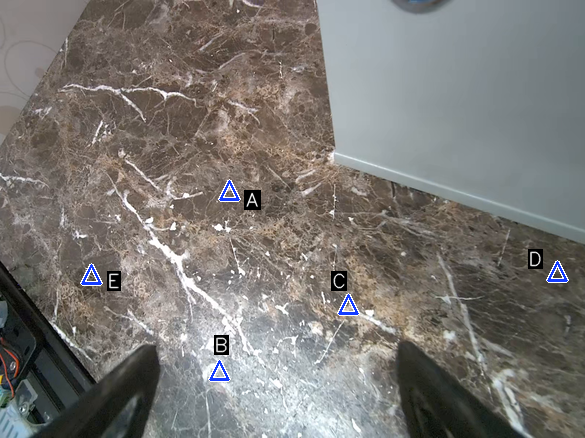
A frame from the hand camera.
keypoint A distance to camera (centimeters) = 28.7
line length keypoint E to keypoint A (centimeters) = 21.7
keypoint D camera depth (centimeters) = 20.4
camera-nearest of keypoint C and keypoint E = keypoint C
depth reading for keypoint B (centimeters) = 24.5
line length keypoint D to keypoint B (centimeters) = 30.0
